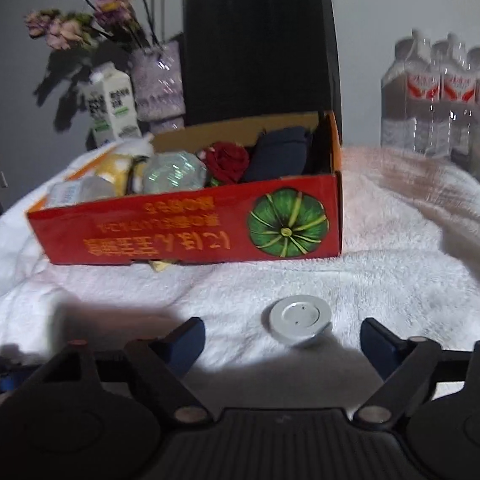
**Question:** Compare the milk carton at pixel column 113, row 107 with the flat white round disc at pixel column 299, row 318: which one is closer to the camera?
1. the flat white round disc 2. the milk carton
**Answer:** 1

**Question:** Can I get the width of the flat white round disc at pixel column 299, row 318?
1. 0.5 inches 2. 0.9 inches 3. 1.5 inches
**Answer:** 3

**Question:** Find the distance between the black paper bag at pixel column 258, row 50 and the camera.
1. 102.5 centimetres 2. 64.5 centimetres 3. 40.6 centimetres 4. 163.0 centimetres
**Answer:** 3

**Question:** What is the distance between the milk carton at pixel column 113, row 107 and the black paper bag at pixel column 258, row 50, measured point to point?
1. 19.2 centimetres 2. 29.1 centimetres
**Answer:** 2

